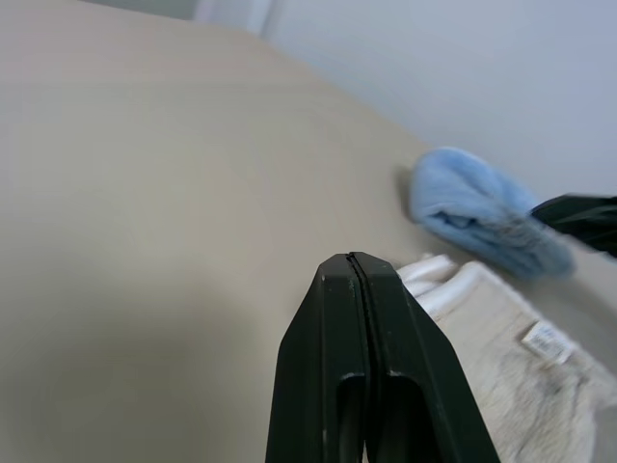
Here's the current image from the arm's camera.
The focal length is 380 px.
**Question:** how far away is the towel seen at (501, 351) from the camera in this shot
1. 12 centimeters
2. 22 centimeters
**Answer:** 2

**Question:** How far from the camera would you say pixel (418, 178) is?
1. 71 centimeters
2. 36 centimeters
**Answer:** 2

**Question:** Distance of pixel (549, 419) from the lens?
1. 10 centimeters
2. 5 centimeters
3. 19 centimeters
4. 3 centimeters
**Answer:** 3

